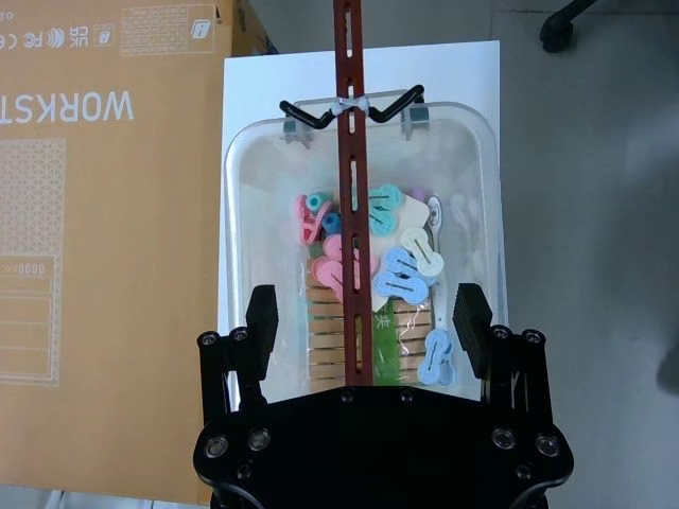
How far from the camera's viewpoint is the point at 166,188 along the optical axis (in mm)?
521

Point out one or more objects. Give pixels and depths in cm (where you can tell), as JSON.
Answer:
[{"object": "white table", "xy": [467, 75], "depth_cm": 43.2}, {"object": "basket", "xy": [475, 200]}]

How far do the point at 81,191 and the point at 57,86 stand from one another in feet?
0.472

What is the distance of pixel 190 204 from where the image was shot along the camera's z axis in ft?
1.696

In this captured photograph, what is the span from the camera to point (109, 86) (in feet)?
1.748

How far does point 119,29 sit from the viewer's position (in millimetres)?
532

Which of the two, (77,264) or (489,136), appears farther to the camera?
(77,264)

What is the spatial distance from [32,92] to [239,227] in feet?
1.461

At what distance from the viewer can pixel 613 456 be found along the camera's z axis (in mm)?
926

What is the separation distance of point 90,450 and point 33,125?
1.417ft

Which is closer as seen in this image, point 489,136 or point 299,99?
point 489,136

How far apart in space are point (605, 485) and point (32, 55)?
4.386 ft

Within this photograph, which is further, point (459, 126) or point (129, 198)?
point (129, 198)

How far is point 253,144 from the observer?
318 mm

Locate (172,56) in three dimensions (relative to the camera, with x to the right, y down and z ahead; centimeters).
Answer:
(-20.9, -25.1, 52.3)

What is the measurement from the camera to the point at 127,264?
0.527m

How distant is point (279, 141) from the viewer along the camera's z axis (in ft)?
1.071

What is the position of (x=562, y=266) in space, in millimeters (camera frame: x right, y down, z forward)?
(500, 25, 917)
